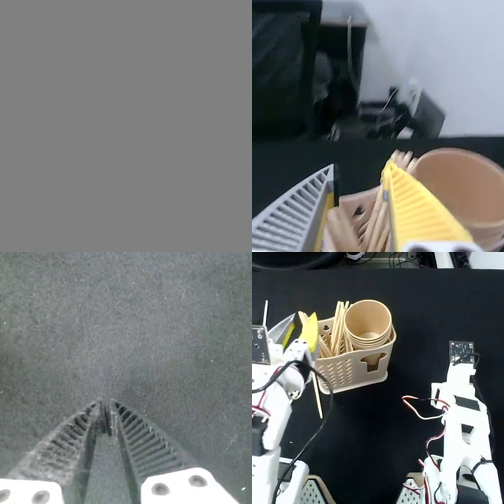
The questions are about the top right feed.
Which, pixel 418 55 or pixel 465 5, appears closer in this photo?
pixel 465 5

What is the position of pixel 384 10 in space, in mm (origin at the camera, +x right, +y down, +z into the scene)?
(35, -609, 1430)

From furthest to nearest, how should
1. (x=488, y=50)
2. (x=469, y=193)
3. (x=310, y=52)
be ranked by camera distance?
1. (x=488, y=50)
2. (x=310, y=52)
3. (x=469, y=193)

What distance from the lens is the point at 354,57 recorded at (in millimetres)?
1487

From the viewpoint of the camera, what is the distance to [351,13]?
57.47 inches

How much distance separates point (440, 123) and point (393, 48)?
530 millimetres

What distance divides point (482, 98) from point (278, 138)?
2.419ft

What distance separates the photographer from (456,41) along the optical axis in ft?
3.687

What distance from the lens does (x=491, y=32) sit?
955mm

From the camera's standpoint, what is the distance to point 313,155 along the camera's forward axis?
485 mm

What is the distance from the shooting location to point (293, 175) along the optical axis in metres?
0.437

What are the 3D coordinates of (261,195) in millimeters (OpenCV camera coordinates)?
(-176, 105, 396)

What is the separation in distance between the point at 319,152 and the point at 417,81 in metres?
1.038

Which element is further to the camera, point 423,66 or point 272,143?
point 423,66

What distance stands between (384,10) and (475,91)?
69.5cm

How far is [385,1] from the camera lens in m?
1.407

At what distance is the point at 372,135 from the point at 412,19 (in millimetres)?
669

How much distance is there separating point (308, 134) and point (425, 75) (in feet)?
2.361

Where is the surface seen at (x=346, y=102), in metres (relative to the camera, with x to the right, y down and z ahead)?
(-0.195, -0.147, 1.675)

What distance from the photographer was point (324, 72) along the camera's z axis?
1.020 m

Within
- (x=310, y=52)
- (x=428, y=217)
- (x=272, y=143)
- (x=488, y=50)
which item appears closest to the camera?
(x=428, y=217)

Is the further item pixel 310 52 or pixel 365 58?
pixel 365 58

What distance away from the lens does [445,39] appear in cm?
119.0
